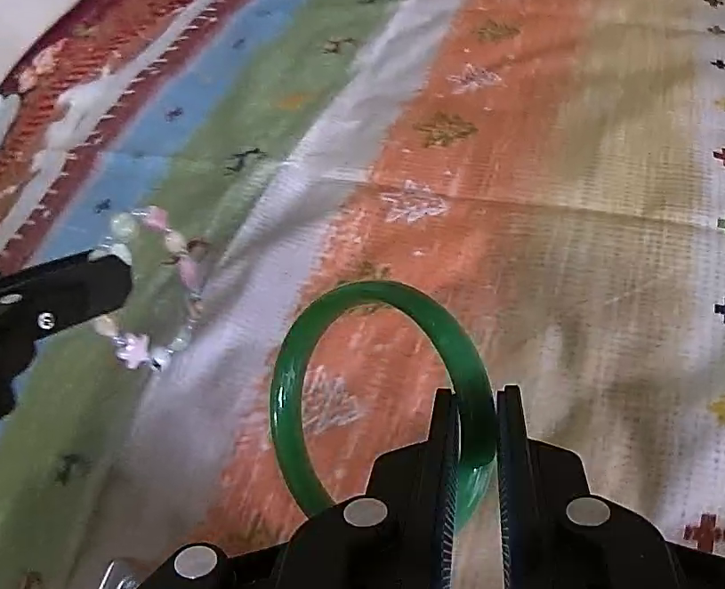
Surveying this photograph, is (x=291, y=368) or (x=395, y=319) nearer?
(x=291, y=368)

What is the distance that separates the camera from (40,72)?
673 millimetres

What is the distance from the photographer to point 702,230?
259mm

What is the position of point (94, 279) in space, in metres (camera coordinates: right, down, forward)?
(-0.089, -0.004, 0.165)

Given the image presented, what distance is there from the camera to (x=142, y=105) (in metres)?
0.52

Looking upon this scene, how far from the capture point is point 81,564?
253 millimetres

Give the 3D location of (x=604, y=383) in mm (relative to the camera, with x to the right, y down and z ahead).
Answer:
(112, 43, 235)

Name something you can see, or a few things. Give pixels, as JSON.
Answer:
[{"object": "green jade bangle", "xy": [300, 355]}]

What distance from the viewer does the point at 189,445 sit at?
0.28 m

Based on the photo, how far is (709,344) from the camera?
225 mm

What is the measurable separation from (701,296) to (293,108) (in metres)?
0.34

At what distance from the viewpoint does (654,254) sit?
262mm

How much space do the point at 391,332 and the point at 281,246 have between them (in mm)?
99

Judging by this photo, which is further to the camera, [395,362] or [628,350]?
[395,362]

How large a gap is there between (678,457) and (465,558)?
0.10 meters

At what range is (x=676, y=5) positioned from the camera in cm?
38.7

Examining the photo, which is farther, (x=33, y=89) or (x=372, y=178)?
(x=33, y=89)

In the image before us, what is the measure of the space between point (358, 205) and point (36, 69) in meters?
0.68
